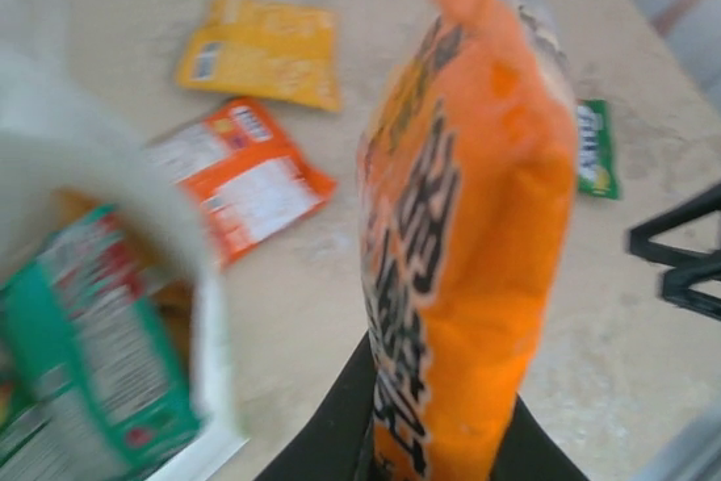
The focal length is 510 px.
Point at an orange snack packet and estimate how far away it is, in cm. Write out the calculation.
Pixel: (238, 163)
Edge pixels: (205, 117), (283, 227)
Size in pixels = √((283 - 205)² + (227 - 117)²) = 135 px
Actual size ≈ 12.6 cm
Distance = focal length × actual size / size in pixels = 510 × 12.6 / 135 = 47.6 cm
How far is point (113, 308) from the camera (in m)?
0.273
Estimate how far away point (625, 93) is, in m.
0.675
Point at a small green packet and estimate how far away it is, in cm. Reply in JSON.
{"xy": [596, 172], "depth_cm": 57.3}
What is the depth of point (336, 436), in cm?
6.1
